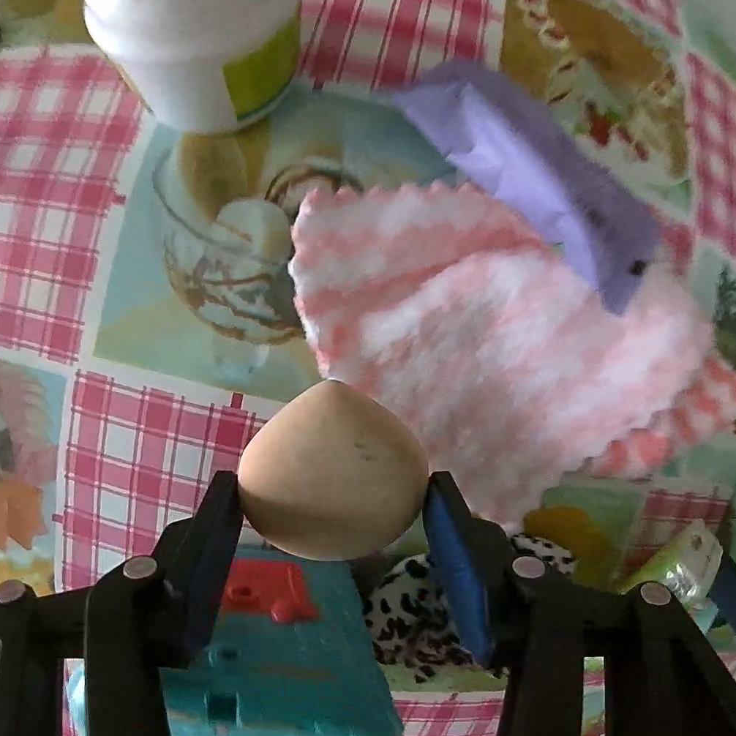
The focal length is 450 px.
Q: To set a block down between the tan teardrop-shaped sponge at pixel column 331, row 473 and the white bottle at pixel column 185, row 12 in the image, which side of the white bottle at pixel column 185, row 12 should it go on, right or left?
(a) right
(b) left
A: (a)
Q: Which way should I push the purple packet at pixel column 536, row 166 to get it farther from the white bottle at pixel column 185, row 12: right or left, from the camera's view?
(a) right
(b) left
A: (a)
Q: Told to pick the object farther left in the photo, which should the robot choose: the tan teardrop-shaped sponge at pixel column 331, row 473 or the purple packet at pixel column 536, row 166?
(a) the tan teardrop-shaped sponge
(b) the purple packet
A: (a)
